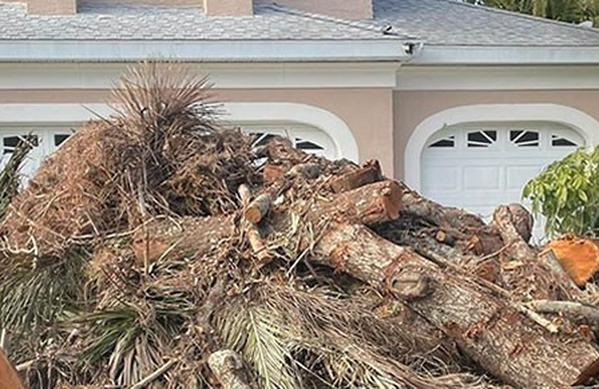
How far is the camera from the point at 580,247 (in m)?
5.55

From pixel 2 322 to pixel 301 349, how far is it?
241 centimetres

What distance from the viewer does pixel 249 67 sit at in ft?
36.7

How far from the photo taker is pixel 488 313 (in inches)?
188

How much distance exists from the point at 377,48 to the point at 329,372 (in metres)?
7.09

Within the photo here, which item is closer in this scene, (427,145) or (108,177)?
(108,177)

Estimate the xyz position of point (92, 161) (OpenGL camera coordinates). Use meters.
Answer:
(-1.72, 0.28, -6.50)

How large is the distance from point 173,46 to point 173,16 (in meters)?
1.73

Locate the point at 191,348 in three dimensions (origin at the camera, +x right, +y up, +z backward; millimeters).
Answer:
(-708, -1016, -5017)

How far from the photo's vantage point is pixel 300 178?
247 inches

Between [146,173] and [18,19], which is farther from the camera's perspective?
[18,19]

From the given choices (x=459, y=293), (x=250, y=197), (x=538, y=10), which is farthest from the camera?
(x=538, y=10)

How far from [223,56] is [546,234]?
5358mm

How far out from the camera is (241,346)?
493cm

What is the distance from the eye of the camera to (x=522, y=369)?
183 inches

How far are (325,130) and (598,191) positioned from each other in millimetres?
4059

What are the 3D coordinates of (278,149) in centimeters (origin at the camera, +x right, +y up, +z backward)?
(-19, 43, -721)

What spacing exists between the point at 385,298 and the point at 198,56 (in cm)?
662

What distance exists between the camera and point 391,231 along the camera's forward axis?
5.80 m

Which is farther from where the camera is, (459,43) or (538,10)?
(538,10)

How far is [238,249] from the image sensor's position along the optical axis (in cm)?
553

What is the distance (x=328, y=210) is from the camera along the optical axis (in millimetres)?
5574

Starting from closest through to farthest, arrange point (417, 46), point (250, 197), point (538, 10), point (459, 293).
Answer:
1. point (459, 293)
2. point (250, 197)
3. point (417, 46)
4. point (538, 10)
